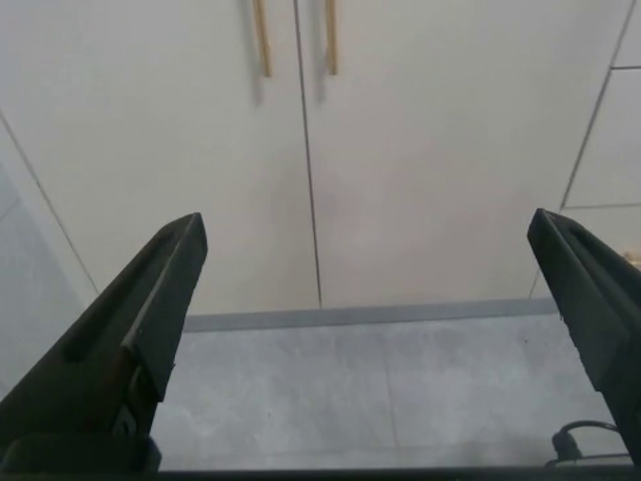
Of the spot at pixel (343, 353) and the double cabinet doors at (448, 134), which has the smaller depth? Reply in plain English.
Looking at the spot at pixel (343, 353) and the double cabinet doors at (448, 134), what sits nearer the lens is the double cabinet doors at (448, 134).
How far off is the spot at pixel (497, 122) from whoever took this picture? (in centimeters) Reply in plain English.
The distance between the lens and the spot at pixel (497, 122) is 57.7 centimeters.
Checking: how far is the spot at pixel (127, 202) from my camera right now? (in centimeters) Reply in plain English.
Seen from the camera, the spot at pixel (127, 202) lies at a depth of 66.2 centimeters.
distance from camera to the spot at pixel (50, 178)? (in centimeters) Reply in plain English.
Looking through the camera, the spot at pixel (50, 178) is about 63.7 centimeters away.
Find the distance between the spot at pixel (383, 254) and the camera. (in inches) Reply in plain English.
From where the picture was taken, the spot at pixel (383, 254) is about 28.8 inches away.
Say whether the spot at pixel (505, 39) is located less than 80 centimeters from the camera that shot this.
yes
